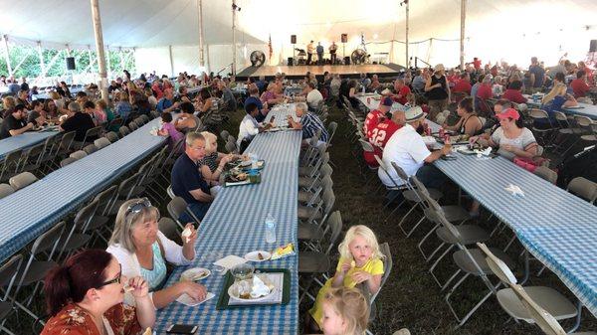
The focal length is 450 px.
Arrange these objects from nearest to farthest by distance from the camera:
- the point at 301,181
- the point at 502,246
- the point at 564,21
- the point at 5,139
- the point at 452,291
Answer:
the point at 452,291 → the point at 502,246 → the point at 301,181 → the point at 5,139 → the point at 564,21

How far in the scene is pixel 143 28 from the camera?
29.0 meters

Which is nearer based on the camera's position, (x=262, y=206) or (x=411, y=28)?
(x=262, y=206)

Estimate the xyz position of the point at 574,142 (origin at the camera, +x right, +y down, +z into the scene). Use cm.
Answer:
(572, -52, 934)

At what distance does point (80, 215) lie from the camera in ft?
14.1

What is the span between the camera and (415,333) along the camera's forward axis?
3881 mm

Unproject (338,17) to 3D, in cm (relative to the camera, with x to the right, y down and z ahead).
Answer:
(310, -1156, 3472)

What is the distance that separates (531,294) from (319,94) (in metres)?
10.4

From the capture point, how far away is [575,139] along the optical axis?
960cm

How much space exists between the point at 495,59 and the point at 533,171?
30.9 meters

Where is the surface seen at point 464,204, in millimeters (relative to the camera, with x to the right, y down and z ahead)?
(2479, 551, 6750)

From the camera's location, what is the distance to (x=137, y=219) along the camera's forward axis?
2.95 meters

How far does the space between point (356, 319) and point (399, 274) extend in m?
2.68

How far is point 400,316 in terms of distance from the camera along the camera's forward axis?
4.14 metres

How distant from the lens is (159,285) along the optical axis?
320 cm

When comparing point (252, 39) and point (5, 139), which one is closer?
point (5, 139)

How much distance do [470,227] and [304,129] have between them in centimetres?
458

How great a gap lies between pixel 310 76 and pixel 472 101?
36.1 ft

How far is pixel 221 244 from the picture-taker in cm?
354

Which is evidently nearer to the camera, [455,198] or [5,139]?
[455,198]

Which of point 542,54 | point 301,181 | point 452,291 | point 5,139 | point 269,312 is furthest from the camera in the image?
point 542,54

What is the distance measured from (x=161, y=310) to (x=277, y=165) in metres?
3.45

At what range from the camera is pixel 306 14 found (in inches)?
1363
